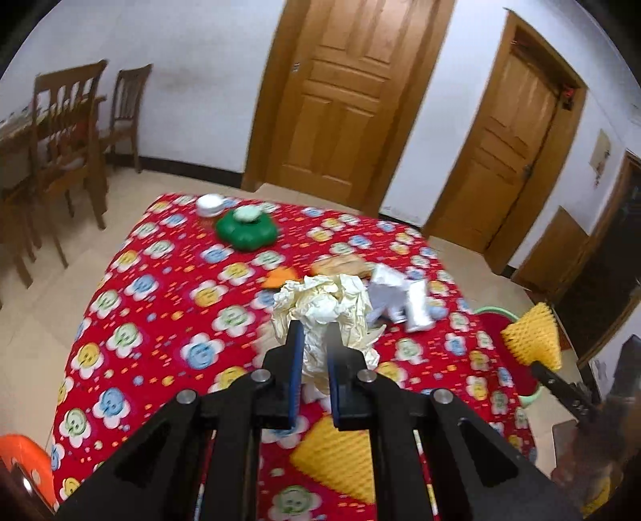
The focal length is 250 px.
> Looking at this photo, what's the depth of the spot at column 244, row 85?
47.2 inches
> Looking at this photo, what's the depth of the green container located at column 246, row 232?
13.2 inches
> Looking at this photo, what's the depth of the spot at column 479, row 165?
59.4 inches
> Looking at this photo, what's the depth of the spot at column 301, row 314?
4.9 inches
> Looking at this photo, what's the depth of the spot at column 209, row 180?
64.4 inches
